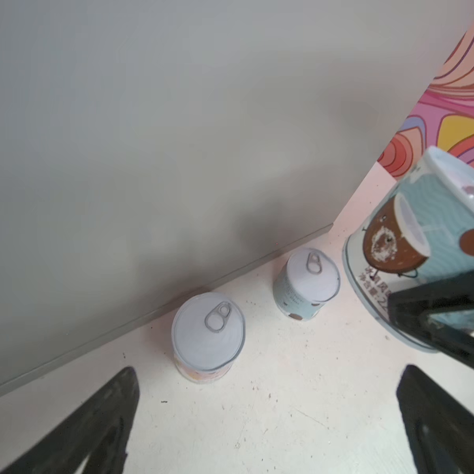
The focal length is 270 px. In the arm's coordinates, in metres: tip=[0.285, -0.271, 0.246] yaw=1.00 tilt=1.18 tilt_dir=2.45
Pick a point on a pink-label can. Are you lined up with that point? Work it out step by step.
Pink-label can: pixel (208, 336)
Where the gripper would land if it went straight down: (199, 442)
Error right in the picture ≈ -0.009 m (measured parallel to the ground, though from here the point appears right of the landing spot)
Error up in the picture ≈ 0.076 m
Picture right, in the arm's axes = (cos(yaw), sin(yaw)) = (cos(1.00), sin(1.00)) = (0.540, 0.841)
Picture up, in the arm's axes = (-sin(yaw), cos(yaw)) = (-0.841, 0.540)
Move = error right × picture right + error up × picture up = -0.009 × (0.540, 0.841) + 0.076 × (-0.841, 0.540) = (-0.069, 0.033) m
Goal = tip + move = (0.285, -0.271) + (-0.069, 0.033) = (0.216, -0.238) m
Length of the move = √((-0.069)² + 0.033²) = 0.076 m
Lined up (within 0.02 m)? 0.076 ≥ 0.02, so no
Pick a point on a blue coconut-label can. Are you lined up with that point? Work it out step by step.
Blue coconut-label can: pixel (452, 254)
Where the gripper would land if it went straight down: (199, 442)
Error right in the picture ≈ 0.065 m
Error up in the picture ≈ 0.038 m
Picture right, in the arm's axes = (cos(yaw), sin(yaw)) = (cos(1.00), sin(1.00)) = (0.540, 0.841)
Picture up, in the arm's axes = (-sin(yaw), cos(yaw)) = (-0.841, 0.540)
Move = error right × picture right + error up × picture up = 0.065 × (0.540, 0.841) + 0.038 × (-0.841, 0.540) = (0.003, 0.075) m
Goal = tip + move = (0.285, -0.271) + (0.003, 0.075) = (0.288, -0.196) m
Length of the move = √(0.003² + 0.075²) = 0.075 m
Lined up (within 0.02 m)? 0.075 ≥ 0.02, so no
